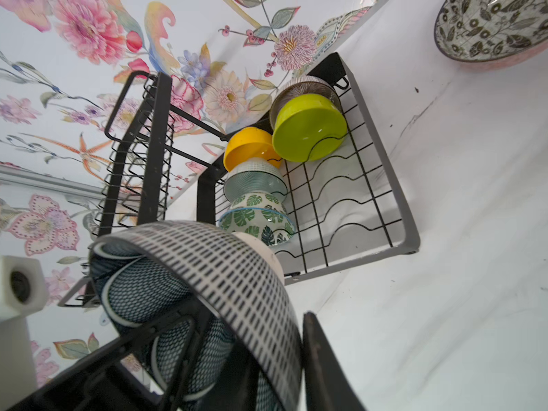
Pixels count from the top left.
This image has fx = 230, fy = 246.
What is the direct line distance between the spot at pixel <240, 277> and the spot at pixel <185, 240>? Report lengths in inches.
Somewhere around 0.9 inches.
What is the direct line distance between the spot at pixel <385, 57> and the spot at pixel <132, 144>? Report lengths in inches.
Somewhere around 18.3 inches.
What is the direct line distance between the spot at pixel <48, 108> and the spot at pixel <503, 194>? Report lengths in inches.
Somewhere around 32.1 inches.
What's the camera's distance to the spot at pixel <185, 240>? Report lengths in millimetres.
About 84 millimetres from the camera.
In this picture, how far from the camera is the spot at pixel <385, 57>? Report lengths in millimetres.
353 millimetres, roughly.
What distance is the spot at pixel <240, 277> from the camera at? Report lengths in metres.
The depth is 0.083 metres.
